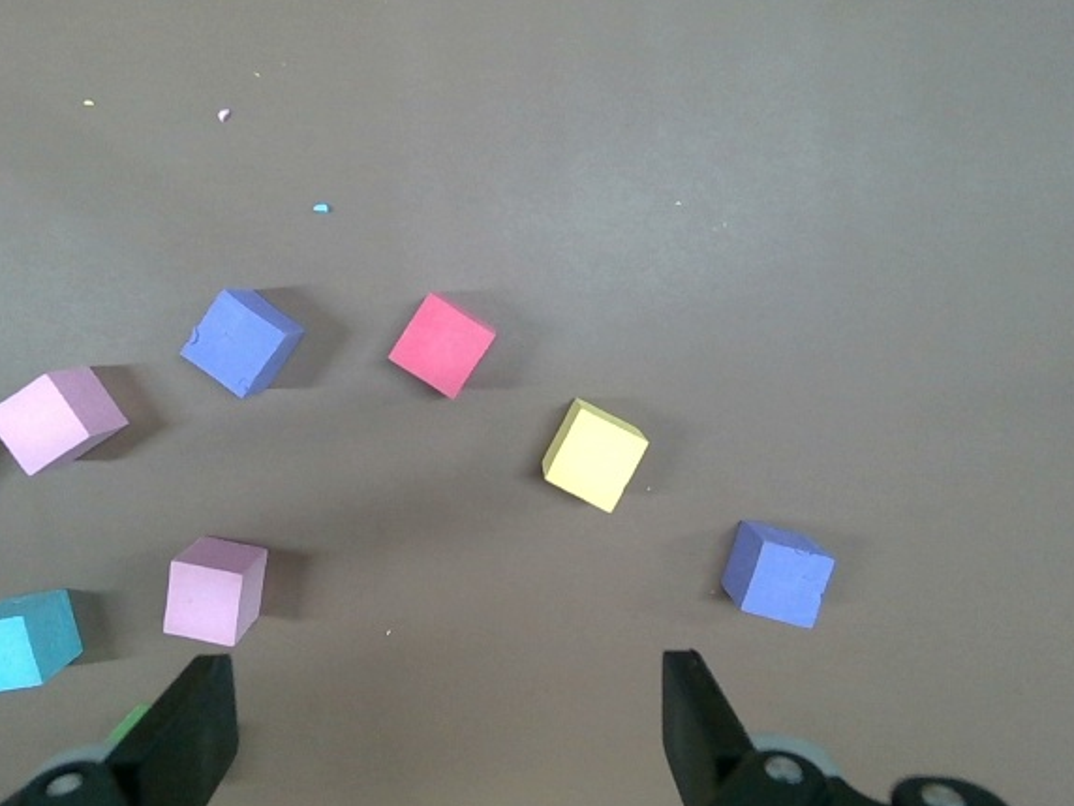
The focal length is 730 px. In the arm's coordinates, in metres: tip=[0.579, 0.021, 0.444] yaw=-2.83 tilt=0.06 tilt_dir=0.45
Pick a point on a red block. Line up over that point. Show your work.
Red block: pixel (445, 342)
Where the gripper would land: (513, 401)
Offset right in the picture ≈ -0.048 m
Offset up in the picture ≈ 0.053 m
Picture right, in the arm's axes = (cos(yaw), sin(yaw)) = (cos(-2.83), sin(-2.83)) = (-0.952, -0.307)
Picture up, in the arm's axes = (-sin(yaw), cos(yaw)) = (0.307, -0.952)
Move = offset right · picture right + offset up · picture up = -0.048 · (-0.952, -0.307) + 0.053 · (0.307, -0.952) = (0.062, -0.036) m
Goal = tip + move = (0.579, 0.021) + (0.062, -0.036) = (0.641, -0.015) m
Length of the move = √(0.062² + (-0.036)²) = 0.072 m
Already lined up (within 0.02 m)? 0.072 ≥ 0.02, so no
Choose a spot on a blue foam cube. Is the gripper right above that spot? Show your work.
Blue foam cube: pixel (245, 339)
Where the gripper would land: (513, 401)
Offset right in the picture ≈ -0.201 m
Offset up in the picture ≈ 0.057 m
Picture right, in the arm's axes = (cos(yaw), sin(yaw)) = (cos(-2.83), sin(-2.83)) = (-0.952, -0.307)
Picture up, in the arm's axes = (-sin(yaw), cos(yaw)) = (0.307, -0.952)
Move = offset right · picture right + offset up · picture up = -0.201 · (-0.952, -0.307) + 0.057 · (0.307, -0.952) = (0.209, 0.007) m
Goal = tip + move = (0.579, 0.021) + (0.209, 0.007) = (0.788, 0.028) m
Length of the move = √(0.209² + 0.007²) = 0.209 m
Lined up (within 0.02 m)? 0.209 ≥ 0.02, so no
